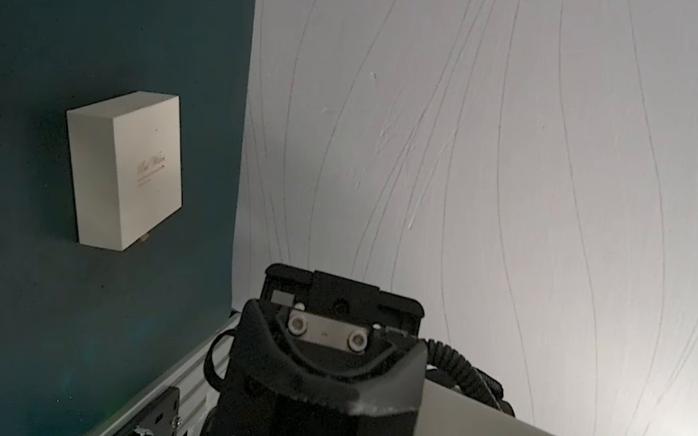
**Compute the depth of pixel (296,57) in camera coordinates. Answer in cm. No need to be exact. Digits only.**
70

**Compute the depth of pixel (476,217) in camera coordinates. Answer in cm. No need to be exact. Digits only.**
70

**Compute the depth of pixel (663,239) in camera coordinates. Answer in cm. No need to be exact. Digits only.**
67

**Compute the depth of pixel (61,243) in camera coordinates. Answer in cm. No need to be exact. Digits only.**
36

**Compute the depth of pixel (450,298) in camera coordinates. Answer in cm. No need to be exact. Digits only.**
71

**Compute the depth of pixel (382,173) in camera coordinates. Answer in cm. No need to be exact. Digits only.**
71

